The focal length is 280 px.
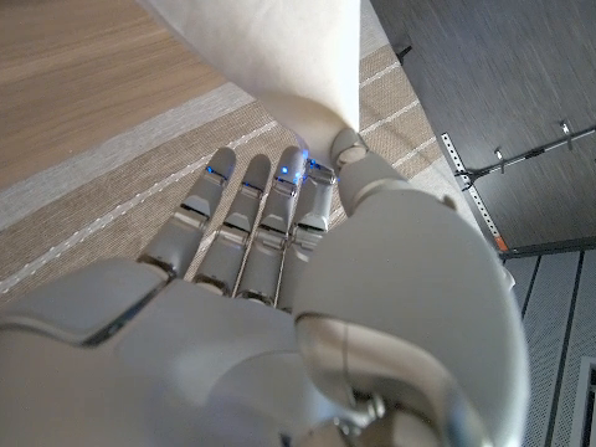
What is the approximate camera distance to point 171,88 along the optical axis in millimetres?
382

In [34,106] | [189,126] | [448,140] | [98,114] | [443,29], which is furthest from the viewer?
[448,140]

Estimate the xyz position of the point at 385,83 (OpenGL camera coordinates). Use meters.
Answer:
(0.257, 0.380, -0.839)

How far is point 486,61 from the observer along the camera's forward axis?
148.7cm

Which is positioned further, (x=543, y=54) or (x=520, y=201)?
(x=520, y=201)

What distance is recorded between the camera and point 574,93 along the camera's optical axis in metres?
1.370

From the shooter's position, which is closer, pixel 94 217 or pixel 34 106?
pixel 34 106

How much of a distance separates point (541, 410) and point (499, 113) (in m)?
1.328

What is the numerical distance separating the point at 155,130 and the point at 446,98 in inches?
68.33

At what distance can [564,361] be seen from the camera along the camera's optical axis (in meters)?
1.231

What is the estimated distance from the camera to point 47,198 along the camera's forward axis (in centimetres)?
34.7

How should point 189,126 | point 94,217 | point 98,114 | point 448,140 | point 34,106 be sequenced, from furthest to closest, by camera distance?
point 448,140
point 189,126
point 94,217
point 98,114
point 34,106

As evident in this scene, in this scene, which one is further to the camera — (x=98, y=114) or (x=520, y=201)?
(x=520, y=201)

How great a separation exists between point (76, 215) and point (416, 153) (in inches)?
32.06

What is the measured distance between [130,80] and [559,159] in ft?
6.465

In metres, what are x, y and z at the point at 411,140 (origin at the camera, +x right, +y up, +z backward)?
(0.333, 0.224, -0.836)

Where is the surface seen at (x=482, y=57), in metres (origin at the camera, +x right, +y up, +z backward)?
(0.947, 0.788, -1.487)

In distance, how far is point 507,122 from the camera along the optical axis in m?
1.560

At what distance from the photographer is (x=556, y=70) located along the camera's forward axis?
136.5cm

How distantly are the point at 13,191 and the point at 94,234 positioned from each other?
0.344 ft

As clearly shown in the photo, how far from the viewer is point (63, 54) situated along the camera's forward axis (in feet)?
0.738

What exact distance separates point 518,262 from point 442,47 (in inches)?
49.17

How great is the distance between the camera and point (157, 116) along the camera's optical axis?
15.78 inches
